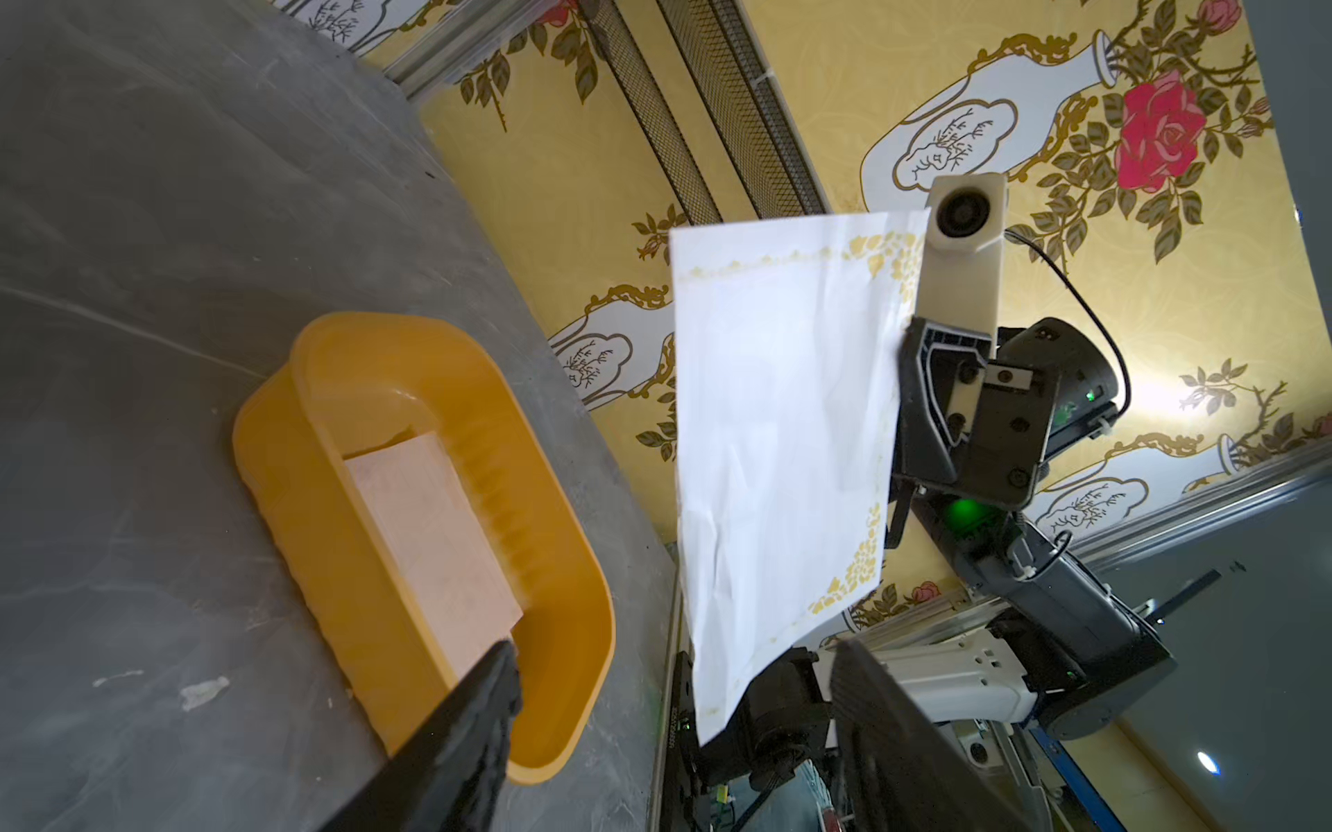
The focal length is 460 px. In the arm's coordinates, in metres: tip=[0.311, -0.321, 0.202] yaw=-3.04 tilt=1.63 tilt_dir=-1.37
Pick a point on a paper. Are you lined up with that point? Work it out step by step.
Paper: at (793, 292)
Going straight down, the gripper lands: below the image
Error right in the image ≈ -0.036 m
Error up in the image ≈ 0.058 m
Image right, in the arm's axes = (cos(yaw), sin(yaw)) = (cos(-3.04), sin(-3.04)) = (-0.995, -0.101)
Image up, in the arm's axes = (-sin(yaw), cos(yaw)) = (0.101, -0.995)
Move = error right * image right + error up * image up = -0.036 * (-0.995, -0.101) + 0.058 * (0.101, -0.995) = (0.042, -0.054) m
New position = tip + move = (0.311, -0.321) + (0.042, -0.054) = (0.353, -0.375) m
Distance to move = sqrt(0.042^2 + (-0.054)^2) = 0.068 m
Lined up (within 0.02 m)? 0.068 >= 0.02, so no
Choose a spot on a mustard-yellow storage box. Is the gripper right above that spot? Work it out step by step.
Mustard-yellow storage box: at (381, 379)
Going straight down, the gripper lands: below the image
Error right in the image ≈ -0.086 m
Error up in the image ≈ 0.221 m
Image right, in the arm's axes = (cos(yaw), sin(yaw)) = (cos(-3.04), sin(-3.04)) = (-0.995, -0.101)
Image up, in the arm's axes = (-sin(yaw), cos(yaw)) = (0.101, -0.995)
Move = error right * image right + error up * image up = -0.086 * (-0.995, -0.101) + 0.221 * (0.101, -0.995) = (0.108, -0.211) m
New position = tip + move = (0.311, -0.321) + (0.108, -0.211) = (0.419, -0.532) m
Distance to move = sqrt(0.108^2 + (-0.211)^2) = 0.237 m
Lined up (within 0.02 m)? 0.237 >= 0.02, so no
